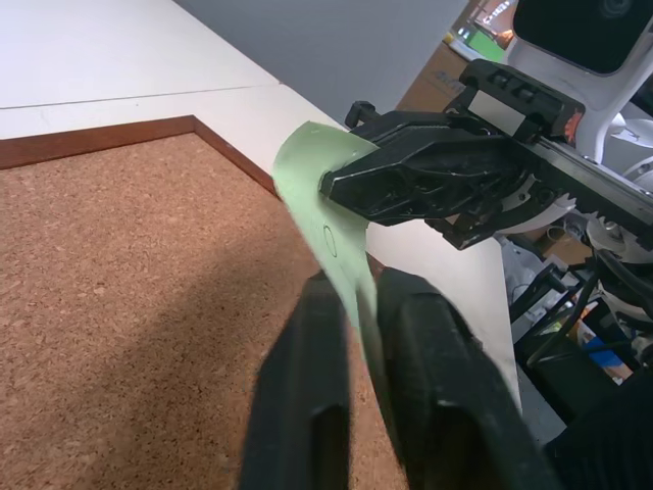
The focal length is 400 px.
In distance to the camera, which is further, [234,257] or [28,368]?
[234,257]

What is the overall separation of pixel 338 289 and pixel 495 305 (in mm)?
379

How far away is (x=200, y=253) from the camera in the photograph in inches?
8.41

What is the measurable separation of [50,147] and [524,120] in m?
0.226

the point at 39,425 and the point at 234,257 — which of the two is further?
the point at 234,257

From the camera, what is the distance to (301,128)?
106 mm

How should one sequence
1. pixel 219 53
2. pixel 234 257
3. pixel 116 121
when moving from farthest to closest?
pixel 219 53 → pixel 116 121 → pixel 234 257

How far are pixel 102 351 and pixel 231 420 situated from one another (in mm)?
55

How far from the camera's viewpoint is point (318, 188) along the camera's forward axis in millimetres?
105

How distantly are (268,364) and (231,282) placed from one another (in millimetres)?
145

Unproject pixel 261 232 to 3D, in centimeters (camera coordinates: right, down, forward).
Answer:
(-4.1, -1.1, 25.8)

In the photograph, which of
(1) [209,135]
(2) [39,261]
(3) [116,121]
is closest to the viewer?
(2) [39,261]

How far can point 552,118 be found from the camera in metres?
0.132

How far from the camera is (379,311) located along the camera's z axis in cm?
7.6

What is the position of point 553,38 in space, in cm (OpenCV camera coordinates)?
(7.8, -7.3, 13.4)

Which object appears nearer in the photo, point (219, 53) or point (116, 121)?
point (116, 121)

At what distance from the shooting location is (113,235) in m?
0.191

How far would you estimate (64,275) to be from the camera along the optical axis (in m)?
0.162

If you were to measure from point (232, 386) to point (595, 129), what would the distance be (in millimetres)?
181

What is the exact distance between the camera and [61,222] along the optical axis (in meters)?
0.180

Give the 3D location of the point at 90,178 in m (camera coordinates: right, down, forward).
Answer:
(-0.125, -0.038, 0.210)

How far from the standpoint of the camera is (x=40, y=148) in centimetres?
20.4
